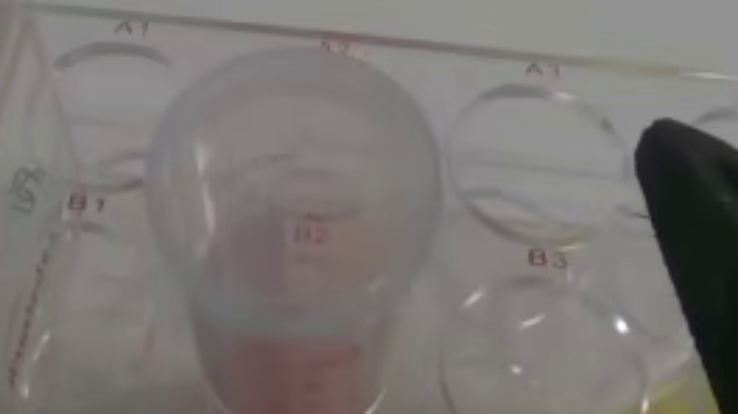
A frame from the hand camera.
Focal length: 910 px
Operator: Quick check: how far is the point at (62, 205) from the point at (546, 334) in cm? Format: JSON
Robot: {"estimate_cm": 12}
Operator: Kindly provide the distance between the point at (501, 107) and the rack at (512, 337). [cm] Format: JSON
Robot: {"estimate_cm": 5}
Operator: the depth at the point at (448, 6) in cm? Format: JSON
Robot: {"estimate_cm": 26}
